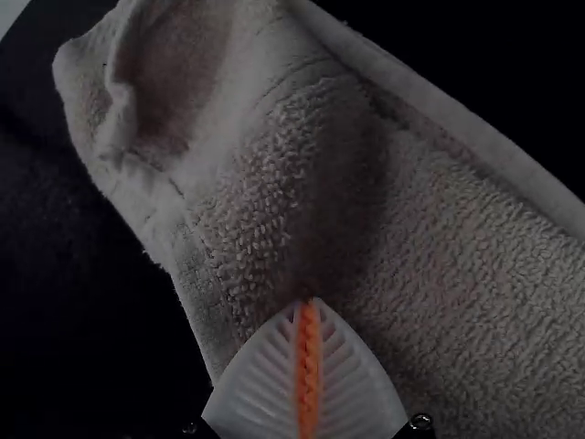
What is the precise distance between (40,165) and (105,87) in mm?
132

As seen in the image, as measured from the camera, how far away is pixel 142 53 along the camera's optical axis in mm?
163

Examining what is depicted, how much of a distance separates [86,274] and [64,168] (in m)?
0.069

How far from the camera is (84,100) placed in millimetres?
165

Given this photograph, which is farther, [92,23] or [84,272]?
[92,23]

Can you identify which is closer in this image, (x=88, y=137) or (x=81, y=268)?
(x=88, y=137)

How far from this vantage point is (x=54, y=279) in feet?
0.751

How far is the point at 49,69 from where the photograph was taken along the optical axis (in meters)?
0.296

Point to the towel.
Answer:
(440, 265)

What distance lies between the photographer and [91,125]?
166mm

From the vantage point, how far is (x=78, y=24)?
0.295 m

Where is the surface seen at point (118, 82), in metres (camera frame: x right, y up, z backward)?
(-0.064, 0.052, -0.162)

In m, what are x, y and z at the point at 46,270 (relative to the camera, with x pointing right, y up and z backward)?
(-0.133, -0.022, -0.235)

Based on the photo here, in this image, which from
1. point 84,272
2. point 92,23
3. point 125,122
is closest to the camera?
point 125,122

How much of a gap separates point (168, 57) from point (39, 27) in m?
0.263

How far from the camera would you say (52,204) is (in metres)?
0.246

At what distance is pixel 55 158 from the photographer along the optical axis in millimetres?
256

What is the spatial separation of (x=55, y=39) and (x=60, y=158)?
12.4cm
